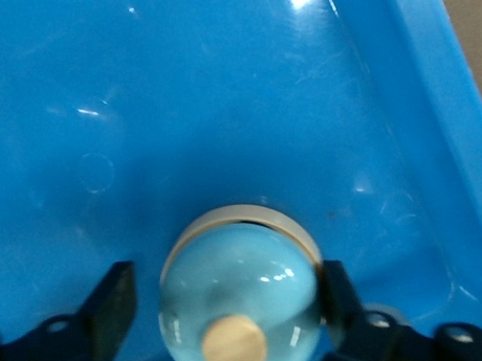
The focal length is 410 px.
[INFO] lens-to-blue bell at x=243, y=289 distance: 0.13m
